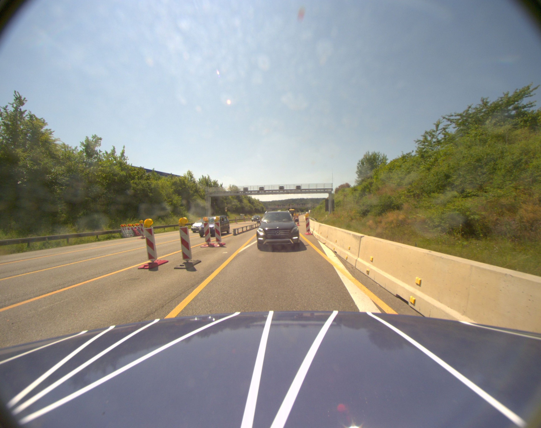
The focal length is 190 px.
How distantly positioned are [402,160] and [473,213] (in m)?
20.6

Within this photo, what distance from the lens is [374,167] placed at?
127 feet

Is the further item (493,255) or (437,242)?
(437,242)

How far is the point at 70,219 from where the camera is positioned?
59.2 feet

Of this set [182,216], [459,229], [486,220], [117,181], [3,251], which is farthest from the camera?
[182,216]

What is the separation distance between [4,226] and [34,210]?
3518mm

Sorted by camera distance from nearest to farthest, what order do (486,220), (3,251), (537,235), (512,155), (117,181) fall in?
(537,235) → (486,220) → (512,155) → (3,251) → (117,181)

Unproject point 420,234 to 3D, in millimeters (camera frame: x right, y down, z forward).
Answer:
(7452, 913, 9538)

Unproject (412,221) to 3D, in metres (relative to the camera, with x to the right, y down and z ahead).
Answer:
(7.11, 0.25, 9.60)

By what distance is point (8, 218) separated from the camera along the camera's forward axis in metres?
14.4

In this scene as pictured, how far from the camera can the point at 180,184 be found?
4168 cm

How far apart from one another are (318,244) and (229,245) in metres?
4.83

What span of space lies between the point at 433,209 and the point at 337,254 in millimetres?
6076

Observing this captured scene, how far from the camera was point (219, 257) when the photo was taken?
25.6ft

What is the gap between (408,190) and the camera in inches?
528

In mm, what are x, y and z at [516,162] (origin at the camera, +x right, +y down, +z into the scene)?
(10644, -2329, 8264)

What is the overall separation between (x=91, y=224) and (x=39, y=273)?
51.5ft

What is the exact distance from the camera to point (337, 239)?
23.9 feet

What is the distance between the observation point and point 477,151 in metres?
9.98

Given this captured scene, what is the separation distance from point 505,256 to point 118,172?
3200 cm

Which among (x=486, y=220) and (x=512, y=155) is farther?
(x=512, y=155)

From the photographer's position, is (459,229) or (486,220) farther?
(459,229)

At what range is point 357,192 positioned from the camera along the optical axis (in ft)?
105
